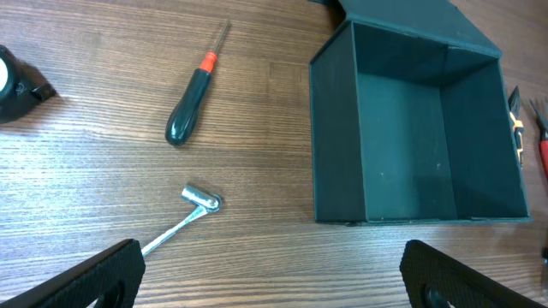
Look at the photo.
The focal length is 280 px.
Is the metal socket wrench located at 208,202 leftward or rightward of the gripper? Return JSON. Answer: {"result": "left"}
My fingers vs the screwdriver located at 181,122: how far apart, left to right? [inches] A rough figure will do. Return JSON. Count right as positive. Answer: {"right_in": -3}
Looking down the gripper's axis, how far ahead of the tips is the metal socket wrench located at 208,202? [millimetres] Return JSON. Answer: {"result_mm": 124}
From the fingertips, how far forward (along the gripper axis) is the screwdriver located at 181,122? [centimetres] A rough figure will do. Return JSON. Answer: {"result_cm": 16}
